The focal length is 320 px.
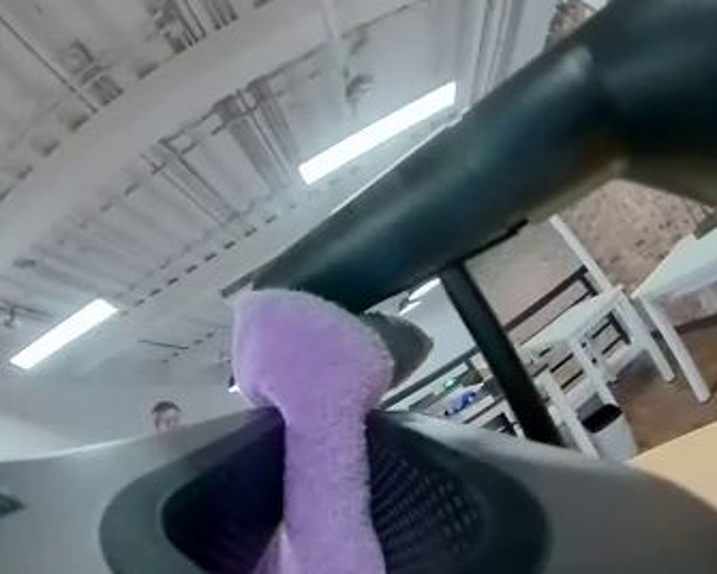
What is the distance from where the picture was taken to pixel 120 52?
110.1cm

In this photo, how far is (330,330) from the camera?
10.1cm

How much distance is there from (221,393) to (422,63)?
5068 millimetres

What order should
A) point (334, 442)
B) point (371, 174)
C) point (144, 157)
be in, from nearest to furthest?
point (334, 442) → point (144, 157) → point (371, 174)

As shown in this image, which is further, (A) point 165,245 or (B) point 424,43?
(A) point 165,245

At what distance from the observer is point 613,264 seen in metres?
2.415

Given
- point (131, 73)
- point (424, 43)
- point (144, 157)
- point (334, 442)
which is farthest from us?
point (424, 43)

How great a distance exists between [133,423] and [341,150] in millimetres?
4247

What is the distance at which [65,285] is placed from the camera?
2.186 metres

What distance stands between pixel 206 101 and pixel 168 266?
1.988 m

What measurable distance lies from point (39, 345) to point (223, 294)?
6.165 ft

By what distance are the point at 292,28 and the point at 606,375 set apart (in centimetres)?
333.7

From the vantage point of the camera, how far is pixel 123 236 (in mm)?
2156

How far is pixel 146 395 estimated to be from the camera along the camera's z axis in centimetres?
401.0

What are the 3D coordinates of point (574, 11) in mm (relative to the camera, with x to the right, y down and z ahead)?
(1417, -1658, 1400)

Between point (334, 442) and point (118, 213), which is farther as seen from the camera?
point (118, 213)

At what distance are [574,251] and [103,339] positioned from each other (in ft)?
16.126

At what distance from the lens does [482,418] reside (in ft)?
5.114

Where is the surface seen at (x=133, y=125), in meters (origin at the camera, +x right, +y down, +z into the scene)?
(-1.077, -0.762, 1.207)

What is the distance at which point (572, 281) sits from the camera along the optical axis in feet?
8.836

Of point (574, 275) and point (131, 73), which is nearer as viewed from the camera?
point (131, 73)

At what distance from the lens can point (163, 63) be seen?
1.282 metres

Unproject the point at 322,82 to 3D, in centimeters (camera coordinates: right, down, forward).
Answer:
(-23.2, -141.1, 194.6)
